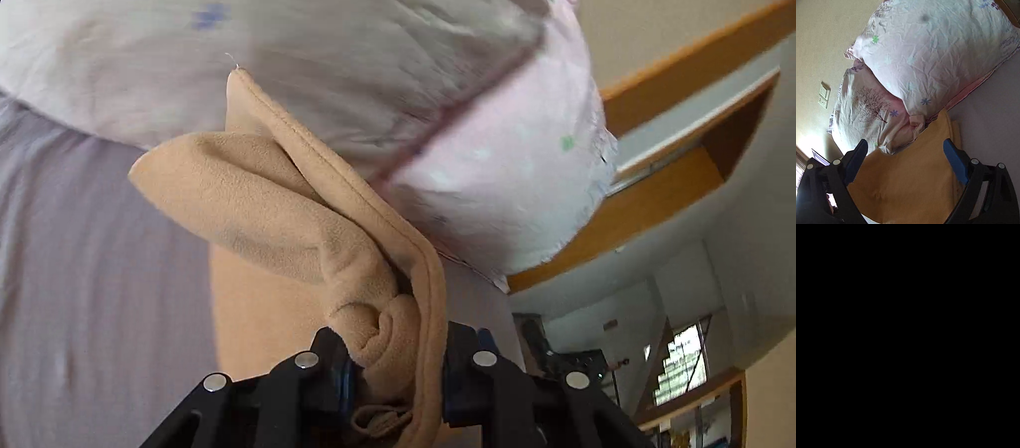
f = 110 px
is the point at [993, 108] behind the socket plate seen at [824, 97] depth-wise
Return a boolean.
false

depth from camera for the point at [935, 90]
Looks like 23.0 centimetres.

When you look at this picture and think about how far things are from the camera, which would you say is nearer, the point at [899, 109] or the point at [901, 56]?
The closer one is the point at [901, 56].

is the point at [894, 83] closer than 20 centimetres to the camera
Return a boolean.
false

Distance between the point at [974, 73] and the point at [901, 56] please
About 16.7 centimetres.

Please tell me the depth of the point at [983, 73] as seen from the camera.
Depth: 19.5 centimetres.

need distance the point at [983, 73] to the socket plate seen at [824, 97]
Somewhere around 74.4 centimetres.

